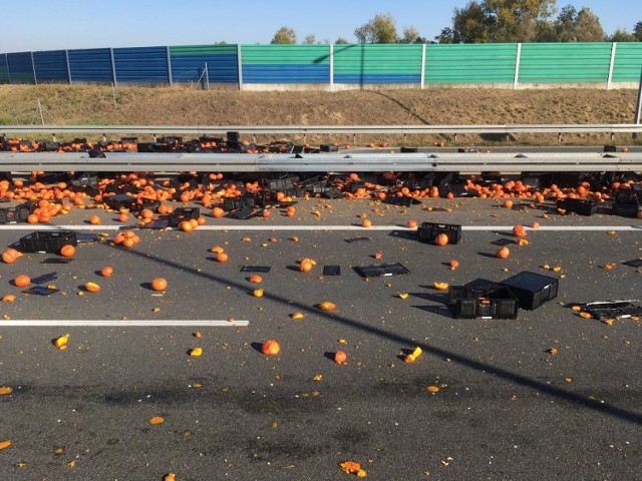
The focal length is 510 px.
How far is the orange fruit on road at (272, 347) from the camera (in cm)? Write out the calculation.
Endpoints: (261, 348), (280, 348)
Actual span ~ 19.8 cm
Apparent span = 280 - 261 = 19 px
Depth = focal length * actual span / apparent span = 510 * 19.8 / 19 = 531.5 cm
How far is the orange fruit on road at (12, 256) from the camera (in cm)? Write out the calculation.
Endpoints: (3, 262), (18, 251)
Actual span ~ 28.8 cm
Apparent span = sqrt((18 - 3)**2 + (262 - 251)**2) = 19 px
Depth = focal length * actual span / apparent span = 510 * 28.8 / 19 = 773.1 cm
